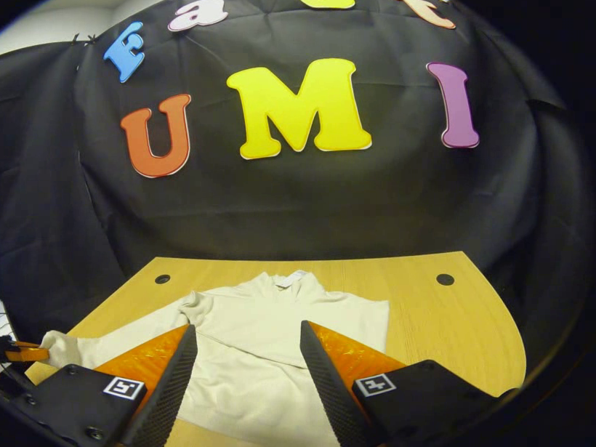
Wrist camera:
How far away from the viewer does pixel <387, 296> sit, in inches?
20.0 in.
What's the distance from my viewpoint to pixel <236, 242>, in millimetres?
747 mm.
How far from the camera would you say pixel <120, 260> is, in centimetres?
85.2 cm.
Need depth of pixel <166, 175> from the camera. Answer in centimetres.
68.2 cm.
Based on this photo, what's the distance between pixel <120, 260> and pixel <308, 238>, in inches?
34.7 in.
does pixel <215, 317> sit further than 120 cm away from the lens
No.
